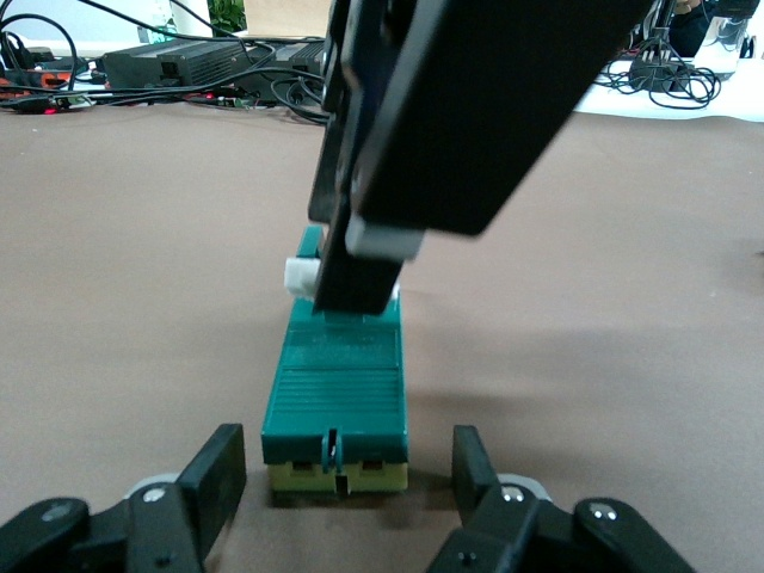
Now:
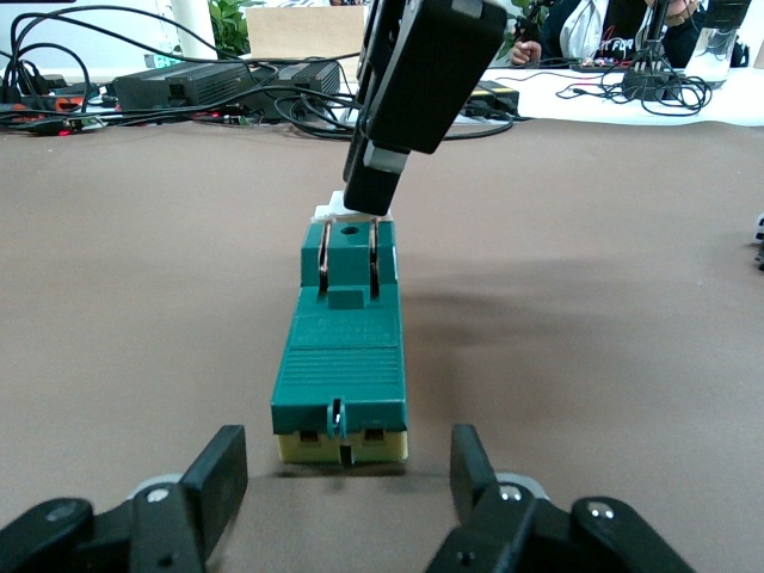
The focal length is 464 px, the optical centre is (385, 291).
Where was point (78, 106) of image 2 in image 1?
[65, 83]
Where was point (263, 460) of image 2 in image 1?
[253, 486]
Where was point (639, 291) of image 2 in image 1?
[649, 302]
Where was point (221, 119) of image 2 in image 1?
[215, 101]
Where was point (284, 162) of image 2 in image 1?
[280, 150]
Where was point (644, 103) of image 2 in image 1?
[651, 94]
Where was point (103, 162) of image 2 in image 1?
[90, 145]
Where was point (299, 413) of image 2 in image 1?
[291, 443]
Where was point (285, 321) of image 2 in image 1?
[279, 328]
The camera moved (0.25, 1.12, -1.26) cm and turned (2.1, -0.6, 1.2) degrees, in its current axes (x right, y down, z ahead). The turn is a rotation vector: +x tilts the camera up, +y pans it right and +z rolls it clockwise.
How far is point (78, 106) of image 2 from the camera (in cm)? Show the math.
Same point in image 1: (65, 83)
Lens distortion: small
Corrected for the turn = (65, 83) rotated by (-2.1, 0.6, -1.2) degrees = (73, 111)
Parallax in x = 73 - 78 = -5 px, too small to triangulate
Estimated depth ≈ 66.6 cm
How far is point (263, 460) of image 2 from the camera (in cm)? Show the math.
Same point in image 1: (253, 486)
Lens distortion: small
Corrected for the turn = (253, 486) rotated by (-2.1, 0.6, -1.2) degrees = (260, 508)
Parallax in y = 508 - 460 = 48 px
Pixels from centre = 508 - 291 = 217 px
Depth = (focal length * move down - pixels from centre * move ahead) / parallax = (464 * 1.12 - 217 * (-1.26)) / 48 = (519.68 - (-273.42)) / 48 = 793.1 / 48 = 16.5 cm
